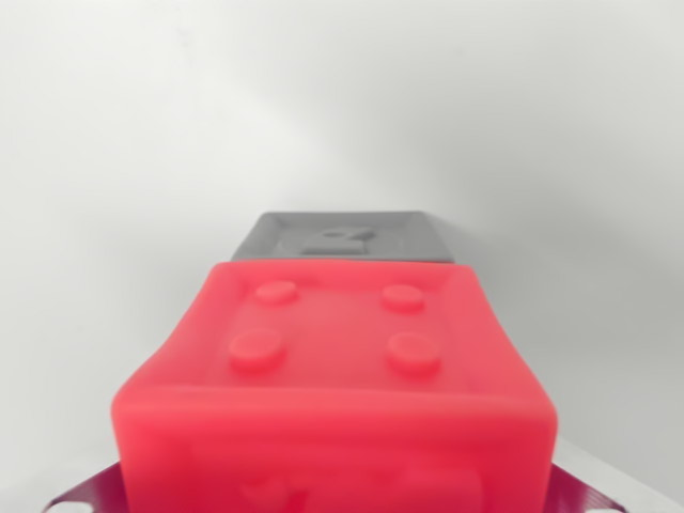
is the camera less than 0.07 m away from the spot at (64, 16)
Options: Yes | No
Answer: No
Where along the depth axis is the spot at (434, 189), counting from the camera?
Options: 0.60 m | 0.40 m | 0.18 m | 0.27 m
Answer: 0.18 m
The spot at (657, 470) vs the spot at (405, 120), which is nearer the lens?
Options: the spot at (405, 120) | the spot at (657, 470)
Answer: the spot at (405, 120)
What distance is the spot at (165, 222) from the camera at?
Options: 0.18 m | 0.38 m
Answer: 0.18 m
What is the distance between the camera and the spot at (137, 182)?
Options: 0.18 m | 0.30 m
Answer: 0.18 m
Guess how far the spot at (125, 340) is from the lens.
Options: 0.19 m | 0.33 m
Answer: 0.19 m
